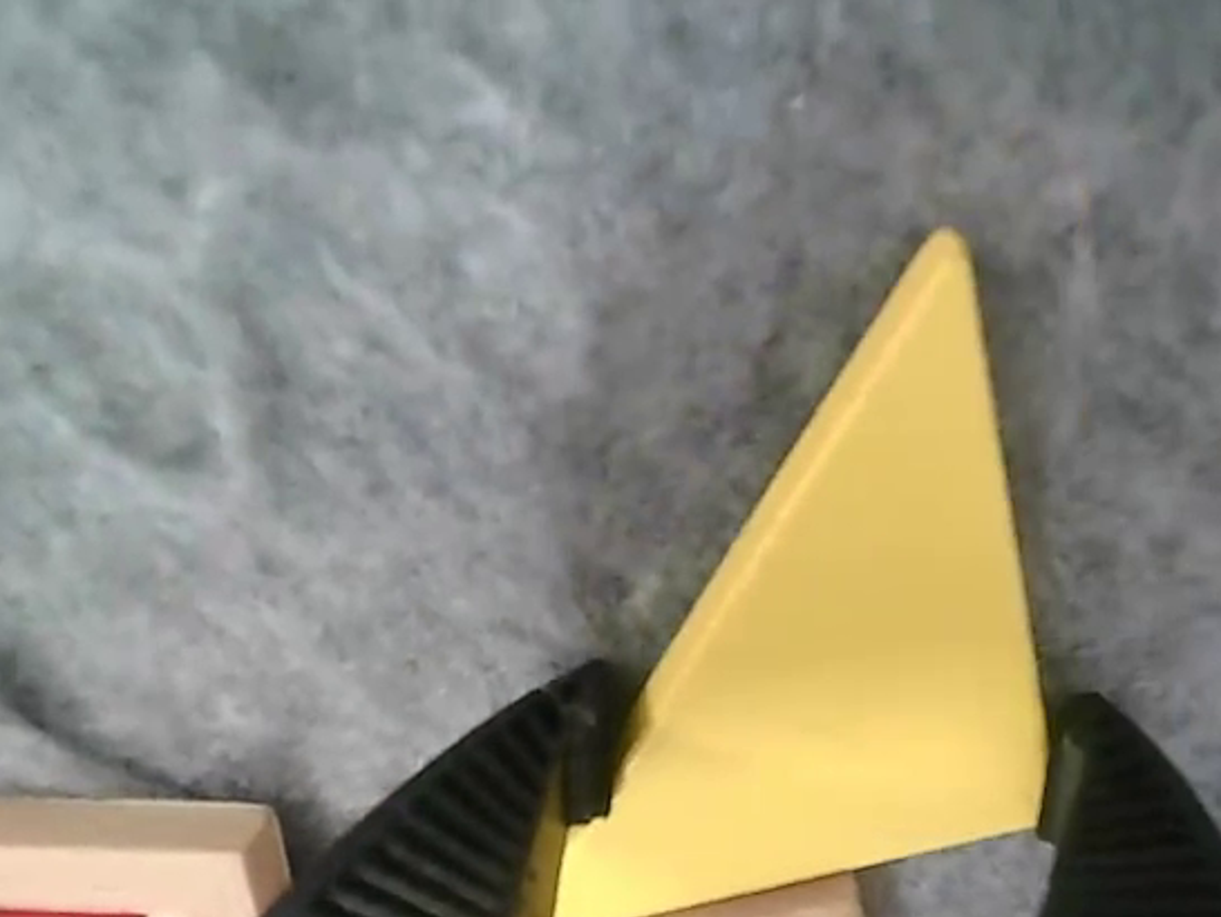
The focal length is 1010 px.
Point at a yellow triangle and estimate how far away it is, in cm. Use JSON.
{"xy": [839, 716], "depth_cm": 11.1}
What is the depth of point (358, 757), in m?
0.13
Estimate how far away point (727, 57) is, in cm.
9.1
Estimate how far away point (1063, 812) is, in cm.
10.8
